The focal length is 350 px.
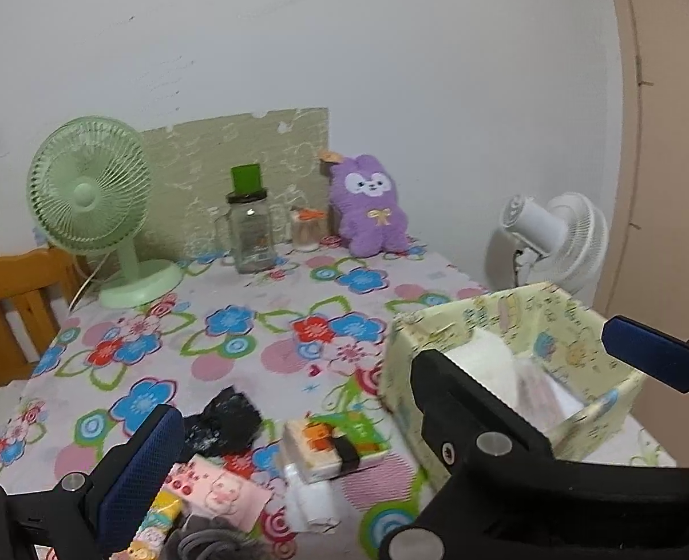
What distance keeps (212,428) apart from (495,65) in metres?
0.959

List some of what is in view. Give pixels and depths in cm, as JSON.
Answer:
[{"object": "pink pack", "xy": [221, 491], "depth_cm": 22.5}, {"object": "grey sock ball", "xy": [215, 554], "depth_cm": 15.5}]

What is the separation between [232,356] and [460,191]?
69.3 cm

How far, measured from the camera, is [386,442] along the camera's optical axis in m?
0.260

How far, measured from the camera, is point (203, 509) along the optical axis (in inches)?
8.38

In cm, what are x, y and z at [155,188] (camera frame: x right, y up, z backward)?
(-38.0, 19.3, -62.9)

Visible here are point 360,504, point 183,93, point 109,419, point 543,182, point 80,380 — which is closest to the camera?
point 360,504

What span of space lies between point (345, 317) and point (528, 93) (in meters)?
0.820

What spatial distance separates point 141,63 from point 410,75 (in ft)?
1.860

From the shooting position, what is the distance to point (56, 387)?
12.95 inches

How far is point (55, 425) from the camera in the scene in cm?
27.4

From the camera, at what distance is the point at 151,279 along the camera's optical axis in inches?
22.22

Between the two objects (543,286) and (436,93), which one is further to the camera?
(436,93)

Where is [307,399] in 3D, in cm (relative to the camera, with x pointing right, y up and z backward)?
(-3.7, -11.9, -33.7)

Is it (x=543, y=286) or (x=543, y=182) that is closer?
(x=543, y=286)

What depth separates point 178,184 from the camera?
64.3 cm

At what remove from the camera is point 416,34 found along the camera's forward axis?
0.646 m

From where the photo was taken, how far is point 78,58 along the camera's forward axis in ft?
1.475
